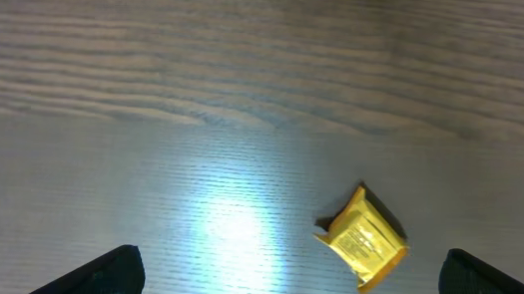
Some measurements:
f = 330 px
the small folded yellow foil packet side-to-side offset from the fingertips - Right 2.5 inches
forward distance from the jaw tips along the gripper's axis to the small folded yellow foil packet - 5.6 inches
